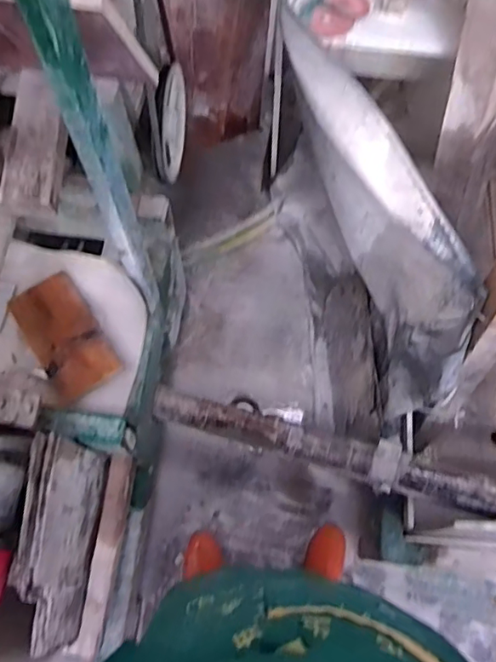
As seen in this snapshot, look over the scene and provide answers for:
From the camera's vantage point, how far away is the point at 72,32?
1.622 ft

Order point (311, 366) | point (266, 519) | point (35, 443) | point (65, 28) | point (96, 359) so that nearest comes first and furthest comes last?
point (65, 28) < point (35, 443) < point (96, 359) < point (266, 519) < point (311, 366)

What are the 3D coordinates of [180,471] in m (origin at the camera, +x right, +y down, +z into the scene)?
(-0.161, 0.337, 1.278)

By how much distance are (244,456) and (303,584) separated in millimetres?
811

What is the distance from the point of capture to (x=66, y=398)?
94.0cm

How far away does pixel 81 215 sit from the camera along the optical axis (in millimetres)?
1090

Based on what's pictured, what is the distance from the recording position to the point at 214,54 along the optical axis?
4.360ft

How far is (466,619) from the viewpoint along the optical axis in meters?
1.185

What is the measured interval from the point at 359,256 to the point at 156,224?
44.2 centimetres

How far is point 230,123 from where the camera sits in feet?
5.166

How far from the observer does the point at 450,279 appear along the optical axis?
84.3cm

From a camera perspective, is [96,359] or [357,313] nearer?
[96,359]

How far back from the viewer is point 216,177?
5.106ft

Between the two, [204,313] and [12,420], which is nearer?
[12,420]

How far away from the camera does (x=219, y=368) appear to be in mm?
1379

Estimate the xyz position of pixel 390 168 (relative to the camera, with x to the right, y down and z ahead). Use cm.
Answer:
(23.2, -26.5, 86.5)

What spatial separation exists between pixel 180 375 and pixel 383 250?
60.8cm

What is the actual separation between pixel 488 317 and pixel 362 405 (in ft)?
1.710

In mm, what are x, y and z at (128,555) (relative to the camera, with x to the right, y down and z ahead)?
(-234, 436, 1041)

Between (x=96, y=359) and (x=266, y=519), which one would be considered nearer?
(x=96, y=359)

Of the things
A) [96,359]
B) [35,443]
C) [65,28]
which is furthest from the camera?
[96,359]

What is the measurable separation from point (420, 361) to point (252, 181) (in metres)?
0.862

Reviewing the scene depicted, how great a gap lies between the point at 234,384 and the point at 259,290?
270 millimetres
